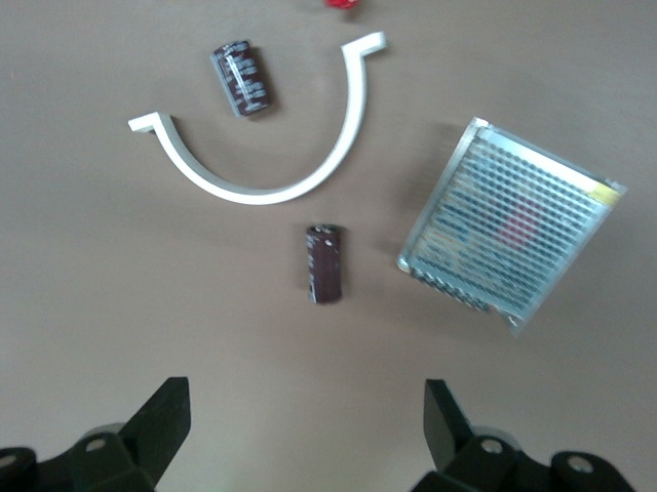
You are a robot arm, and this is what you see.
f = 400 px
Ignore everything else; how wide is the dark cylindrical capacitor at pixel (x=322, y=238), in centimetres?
2.5
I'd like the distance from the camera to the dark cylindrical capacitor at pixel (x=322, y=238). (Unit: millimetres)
317
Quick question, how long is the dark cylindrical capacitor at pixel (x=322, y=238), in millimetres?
65
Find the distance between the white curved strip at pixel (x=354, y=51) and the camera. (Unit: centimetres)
26.9
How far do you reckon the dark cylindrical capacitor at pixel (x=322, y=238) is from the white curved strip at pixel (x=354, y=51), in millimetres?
137
